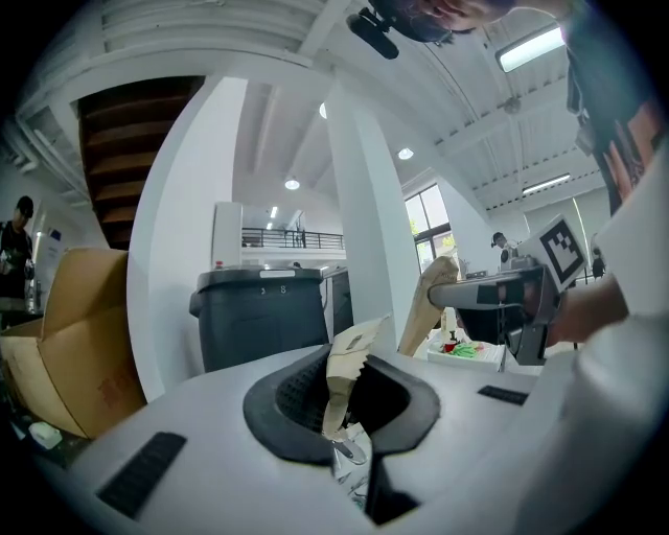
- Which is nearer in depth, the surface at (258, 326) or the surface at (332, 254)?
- the surface at (258, 326)
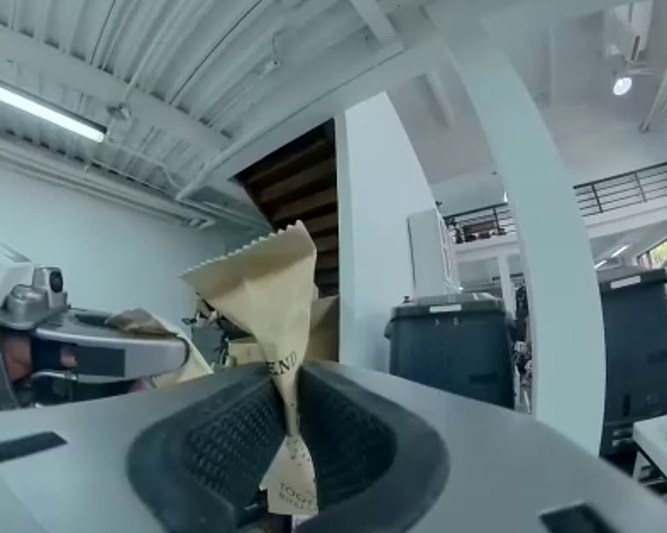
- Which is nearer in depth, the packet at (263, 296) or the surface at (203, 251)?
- the packet at (263, 296)
